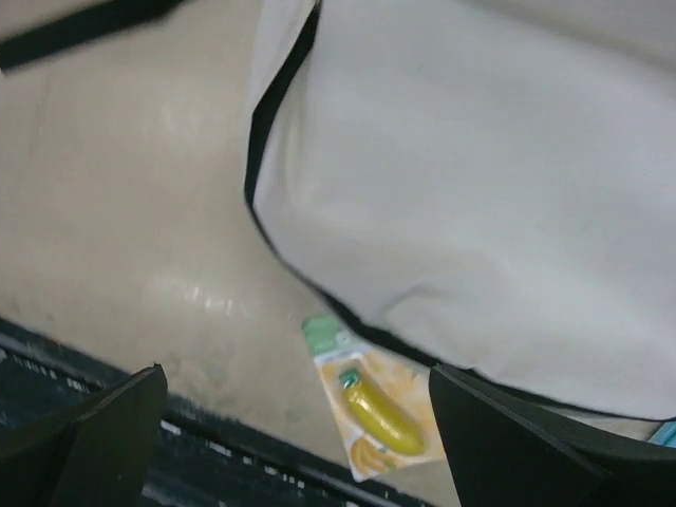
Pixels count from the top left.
A straight line from the surface at 333,34 to the surface at 315,224 would be 9.3 centimetres long.
The estimated depth of the surface at 463,235 from the camera is 24.8 centimetres.
The straight-line distance between the surface at 463,235 and the surface at 456,279 is 2.5 centimetres.
The z-distance from the camera to the surface at 315,224 is 23.4 centimetres.
The image puts the surface at 456,279 at a depth of 24.2 centimetres.
The segment joining the surface at 477,208 and the surface at 100,369 has a length of 32.5 centimetres.
From the lens, the surface at 100,369 is about 37.2 centimetres away.
In this photo, of the surface at 299,355 and the surface at 333,34, the one closer to the camera is the surface at 333,34.
